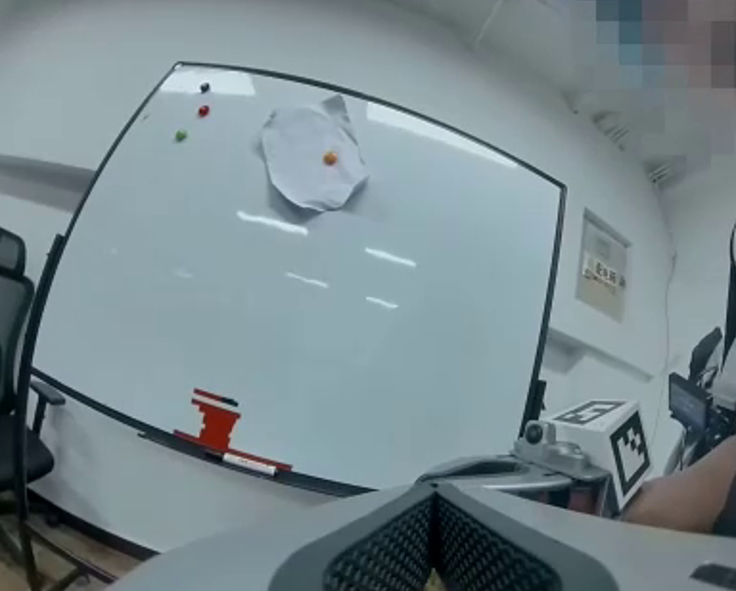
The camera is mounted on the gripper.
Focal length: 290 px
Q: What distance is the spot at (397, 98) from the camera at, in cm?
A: approx. 134.6 centimetres
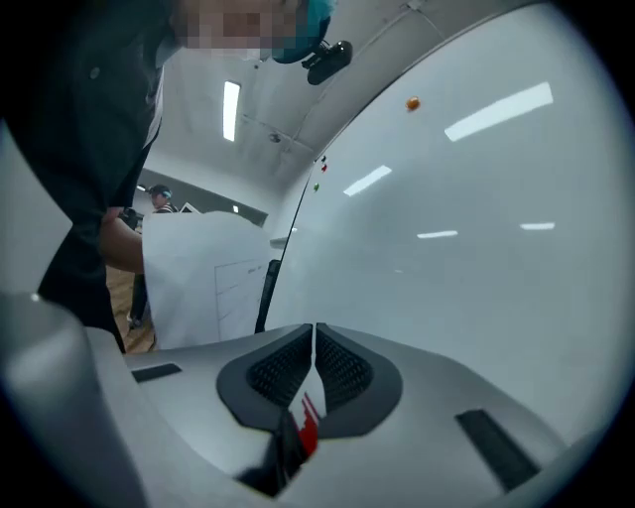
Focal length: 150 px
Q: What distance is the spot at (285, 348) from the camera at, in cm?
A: approx. 7.8 centimetres
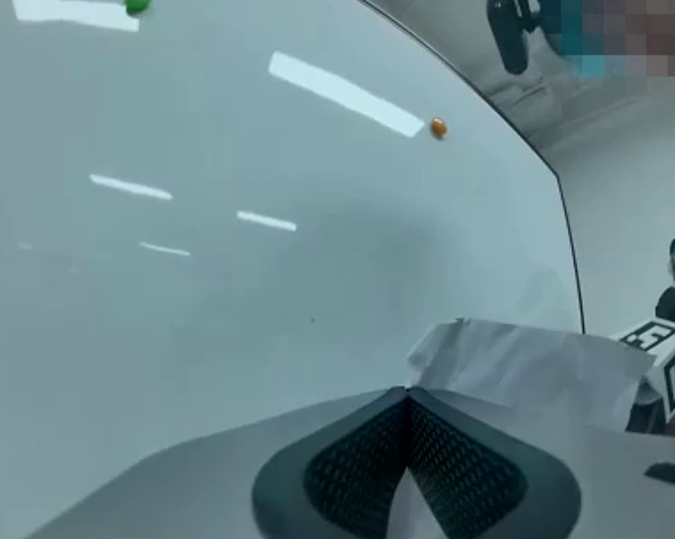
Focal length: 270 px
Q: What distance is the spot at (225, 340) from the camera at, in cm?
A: approx. 18.1 centimetres
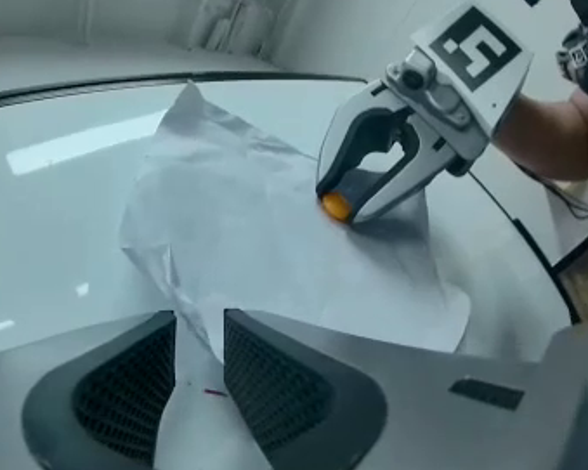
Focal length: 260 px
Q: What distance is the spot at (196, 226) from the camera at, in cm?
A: approx. 16.2 centimetres
